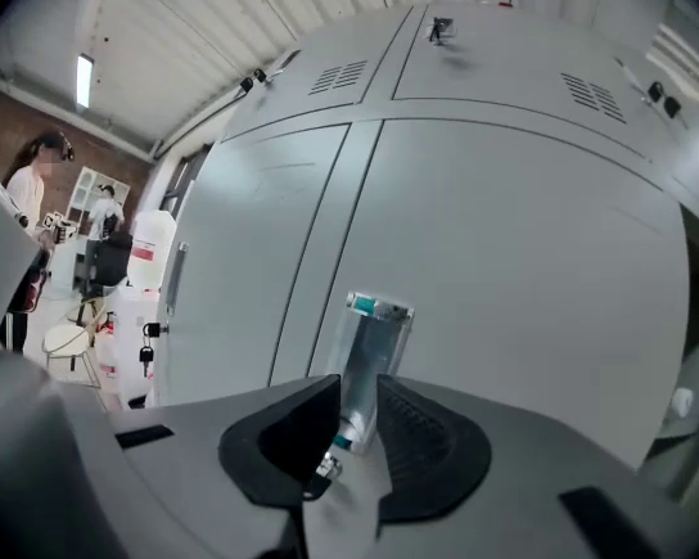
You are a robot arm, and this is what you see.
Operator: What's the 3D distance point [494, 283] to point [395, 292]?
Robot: 0.056m
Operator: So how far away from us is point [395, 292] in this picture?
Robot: 0.110m
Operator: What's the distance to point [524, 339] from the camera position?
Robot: 0.078m
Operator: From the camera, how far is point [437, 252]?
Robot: 0.104m
